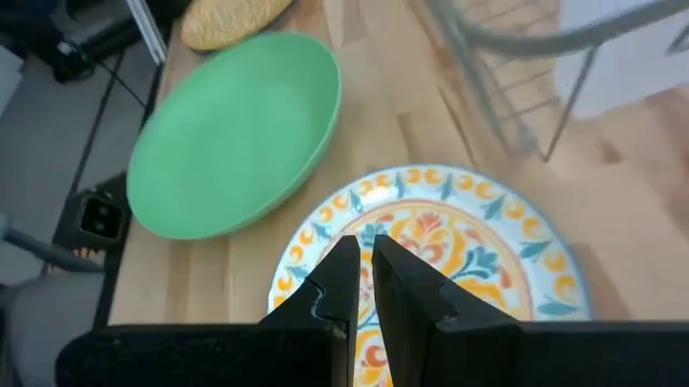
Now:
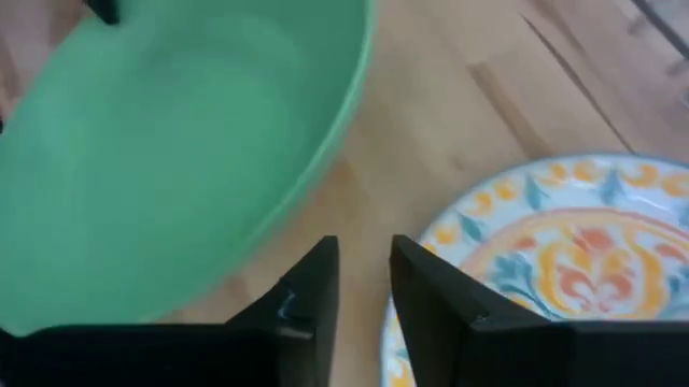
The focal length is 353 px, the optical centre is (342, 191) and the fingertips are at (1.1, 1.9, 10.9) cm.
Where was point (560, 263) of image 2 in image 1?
[404, 233]
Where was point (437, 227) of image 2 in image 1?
[336, 197]
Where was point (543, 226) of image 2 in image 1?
[401, 208]
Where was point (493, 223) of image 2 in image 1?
[371, 201]
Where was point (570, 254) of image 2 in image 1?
[411, 228]
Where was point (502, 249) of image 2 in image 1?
[372, 220]
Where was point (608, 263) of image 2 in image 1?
[433, 237]
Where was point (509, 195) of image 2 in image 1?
[384, 184]
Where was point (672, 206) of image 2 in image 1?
[480, 205]
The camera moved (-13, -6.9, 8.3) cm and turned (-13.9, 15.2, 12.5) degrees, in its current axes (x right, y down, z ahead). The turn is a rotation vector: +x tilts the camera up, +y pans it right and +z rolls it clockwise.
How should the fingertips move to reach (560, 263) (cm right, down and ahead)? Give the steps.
Match in image 1: (404, 233)
Lens distortion: small
Corrected for the turn = (404, 233) rotated by (13.9, -15.2, -12.5) degrees = (308, 143)
Disparity in x = 308 − 560 = -252 px
Pixels from centre = 308 − 342 = -34 px
Depth = (focal length × move right − pixels from centre × move ahead) ÷ disparity = (353 × (-13) − (-34) × 8.3) ÷ (-252) = (-4589 − (-282.2)) ÷ (-252) = -4306.8 ÷ (-252) = 17.1 cm
Right of the camera ≈ 10.7 cm
Down from the camera ≈ 3.6 cm
Offset = (right, down, depth) − fingertips = (10.7, 3.6, 17.1) − (1.1, 1.9, 10.9) = (9.6, 1.7, 6.2) cm
Between the fingers? no
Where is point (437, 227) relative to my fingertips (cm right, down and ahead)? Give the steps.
Match in image 1: (336, 197)
Lens distortion: small
Corrected for the turn = (336, 197) rotated by (13.9, -15.2, -12.5) degrees = (230, 121)
Disparity in x = 230 − 437 = -207 px
Pixels from centre = 230 − 342 = -112 px
Depth = (focal length × move right − pixels from centre × move ahead) ÷ disparity = (353 × (-13) − (-112) × 8.3) ÷ (-207) = (-4589 − (-929.6)) ÷ (-207) = -3659.4 ÷ (-207) = 17.7 cm
Right of the camera = (x − centre x) × depth ÷ focal length = (437 − 342) × 17.7 ÷ 353 = 4.8 cm
Down from the camera = (y − centre y) × depth ÷ focal length = (227 − 191) × 17.7 ÷ 353 = 1.8 cm
Offset = (right, down, depth) − fingertips = (4.8, 1.8, 17.7) − (1.1, 1.9, 10.9) = (3.7, -0.1, 6.8) cm
Between the fingers? no
